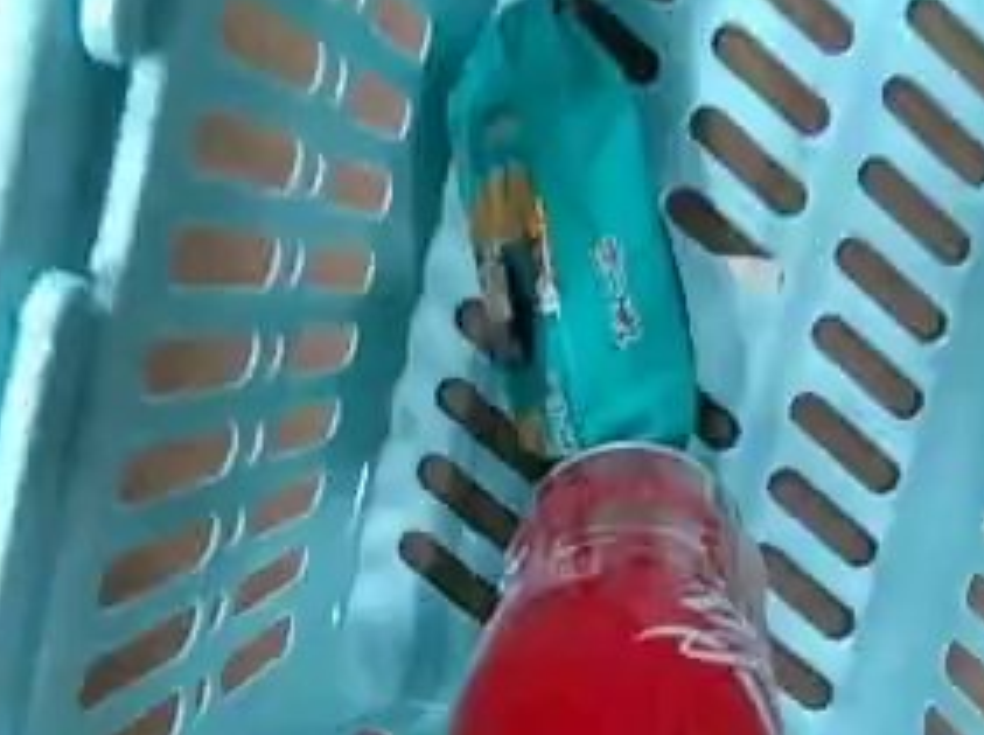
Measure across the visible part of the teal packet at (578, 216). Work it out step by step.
Actual span ≈ 4.8 cm
Opposite edges: (469, 238), (655, 202)
Span in the image = √((655 − 469)² + (238 − 202)²) = 189 px
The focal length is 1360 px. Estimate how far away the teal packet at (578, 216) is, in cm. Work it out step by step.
Depth = focal length × actual span / span in the image = 1360 × 4.8 / 189 = 34.5 cm
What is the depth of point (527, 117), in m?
0.325
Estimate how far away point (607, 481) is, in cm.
27.5
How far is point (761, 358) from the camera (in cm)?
37.4
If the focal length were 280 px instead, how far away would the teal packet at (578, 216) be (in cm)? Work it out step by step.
Depth = focal length × actual span / span in the image = 280 × 4.8 / 189 = 7.1 cm
